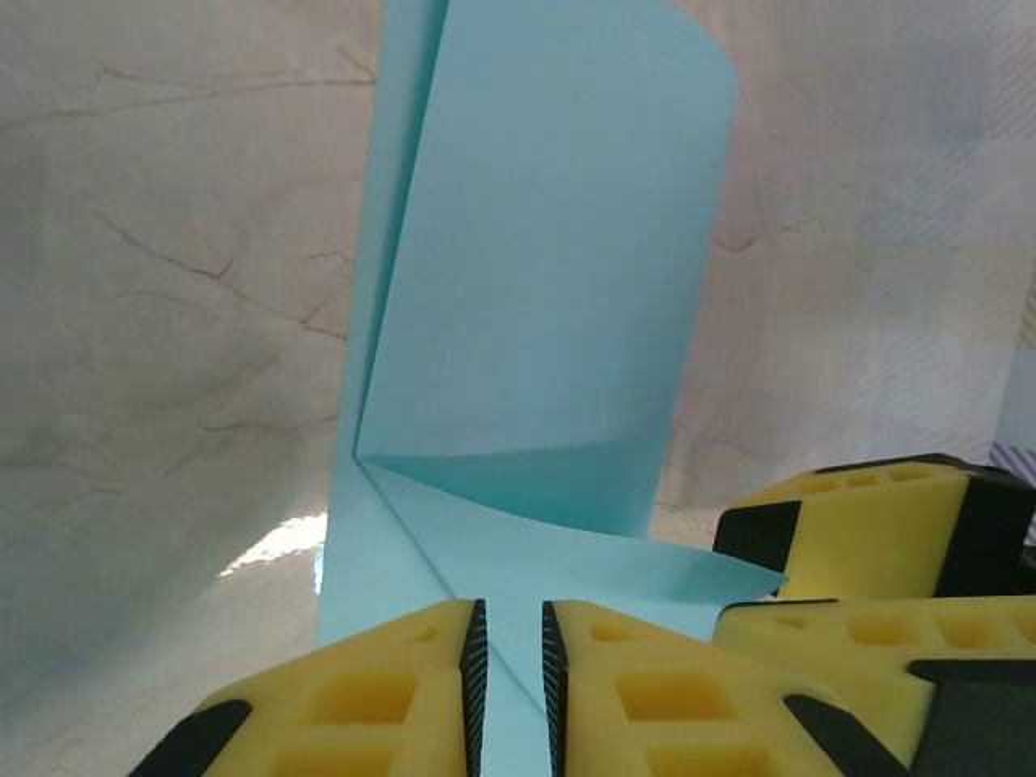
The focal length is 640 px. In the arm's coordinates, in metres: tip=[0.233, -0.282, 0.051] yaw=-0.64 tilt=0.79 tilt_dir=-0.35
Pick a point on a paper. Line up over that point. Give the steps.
Paper: at (534, 292)
Where the gripper would land: (376, 546)
Offset right in the image ≈ 0.040 m
Offset up in the image ≈ 0.043 m
Image right, in the arm's axes = (cos(yaw), sin(yaw)) = (cos(-0.64), sin(-0.64)) = (0.802, -0.597)
Image up, in the arm's axes = (-sin(yaw), cos(yaw)) = (0.597, 0.802)
Move = offset right * image right + offset up * image up = 0.040 * (0.802, -0.597) + 0.043 * (0.597, 0.802) = (0.058, 0.011) m
Goal = tip + move = (0.233, -0.282) + (0.058, 0.011) = (0.291, -0.271) m
Distance to move = sqrt(0.058^2 + 0.011^2) = 0.059 m
Lined up before the move (within 0.02 m)? 0.059 >= 0.02, so no
